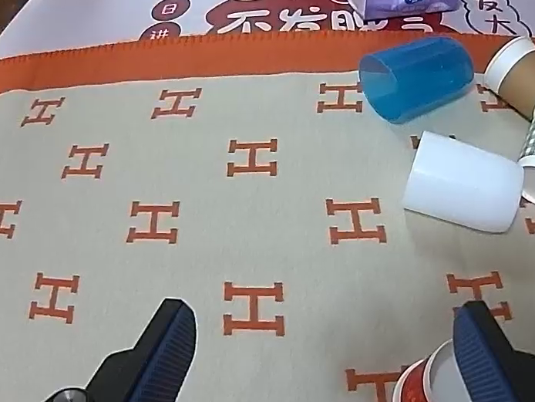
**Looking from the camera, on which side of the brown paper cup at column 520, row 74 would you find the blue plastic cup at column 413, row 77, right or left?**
Left.

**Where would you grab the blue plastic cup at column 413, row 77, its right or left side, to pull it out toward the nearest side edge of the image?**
Right.

